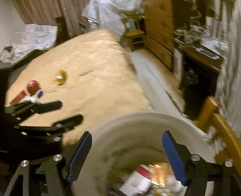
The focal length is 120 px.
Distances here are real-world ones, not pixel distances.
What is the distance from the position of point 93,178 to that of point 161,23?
4.708 feet

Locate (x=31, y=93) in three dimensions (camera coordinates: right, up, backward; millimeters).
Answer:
(-477, 24, -532)

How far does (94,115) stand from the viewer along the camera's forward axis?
336 mm

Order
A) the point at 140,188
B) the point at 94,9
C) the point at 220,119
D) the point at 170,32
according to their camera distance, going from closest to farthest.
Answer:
1. the point at 220,119
2. the point at 140,188
3. the point at 170,32
4. the point at 94,9

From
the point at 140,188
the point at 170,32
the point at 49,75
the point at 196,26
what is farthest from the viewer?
the point at 170,32

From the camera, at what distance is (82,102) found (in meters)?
0.387

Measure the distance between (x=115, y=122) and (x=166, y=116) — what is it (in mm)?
110

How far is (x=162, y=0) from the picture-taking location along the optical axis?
888 millimetres

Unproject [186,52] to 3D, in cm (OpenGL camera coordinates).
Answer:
(47.1, 32.9, -75.5)

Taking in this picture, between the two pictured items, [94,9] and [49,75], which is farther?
[94,9]

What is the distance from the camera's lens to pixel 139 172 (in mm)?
305

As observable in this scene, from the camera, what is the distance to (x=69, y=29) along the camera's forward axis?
2.226m

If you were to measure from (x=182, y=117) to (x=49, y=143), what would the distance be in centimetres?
95.9

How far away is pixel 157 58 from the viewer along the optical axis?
5.320ft

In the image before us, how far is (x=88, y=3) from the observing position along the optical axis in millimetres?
1999

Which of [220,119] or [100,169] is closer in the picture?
[220,119]

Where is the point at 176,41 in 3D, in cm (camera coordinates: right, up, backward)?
(49.6, 51.4, -94.3)

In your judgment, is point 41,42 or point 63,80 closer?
point 63,80

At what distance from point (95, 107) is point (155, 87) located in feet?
3.139

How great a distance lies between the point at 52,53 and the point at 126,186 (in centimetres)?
135.5

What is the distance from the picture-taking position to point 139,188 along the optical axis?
269 mm

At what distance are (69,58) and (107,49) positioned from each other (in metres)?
0.292

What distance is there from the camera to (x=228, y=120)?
427 millimetres
